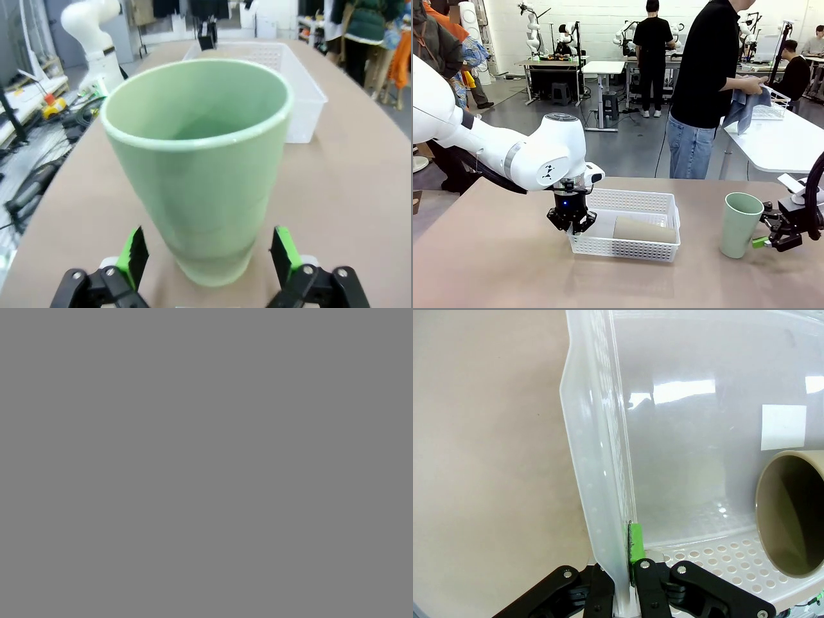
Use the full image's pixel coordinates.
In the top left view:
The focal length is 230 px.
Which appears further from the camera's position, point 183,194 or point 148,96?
point 148,96

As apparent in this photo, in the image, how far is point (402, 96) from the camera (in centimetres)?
218.1

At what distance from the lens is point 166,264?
20.2 centimetres

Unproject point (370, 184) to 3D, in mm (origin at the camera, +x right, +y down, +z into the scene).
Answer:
(213, 28, 250)

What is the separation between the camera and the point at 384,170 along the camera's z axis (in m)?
0.264

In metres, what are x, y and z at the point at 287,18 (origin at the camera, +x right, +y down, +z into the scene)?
(1.351, -2.386, 3.203)

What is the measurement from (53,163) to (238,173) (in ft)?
1.800

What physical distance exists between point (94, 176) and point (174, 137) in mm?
203

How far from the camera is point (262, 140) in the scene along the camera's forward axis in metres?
0.077

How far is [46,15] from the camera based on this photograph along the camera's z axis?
9.379 ft

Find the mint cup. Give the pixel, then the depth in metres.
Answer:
(199, 173), 0.078 metres

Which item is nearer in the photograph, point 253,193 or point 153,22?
point 253,193

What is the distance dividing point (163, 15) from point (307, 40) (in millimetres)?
2214

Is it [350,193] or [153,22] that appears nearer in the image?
[350,193]

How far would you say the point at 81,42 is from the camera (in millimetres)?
635

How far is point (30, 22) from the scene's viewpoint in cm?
204.4

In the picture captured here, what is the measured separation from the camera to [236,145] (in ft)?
0.239

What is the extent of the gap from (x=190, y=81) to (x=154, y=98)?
0.077 feet
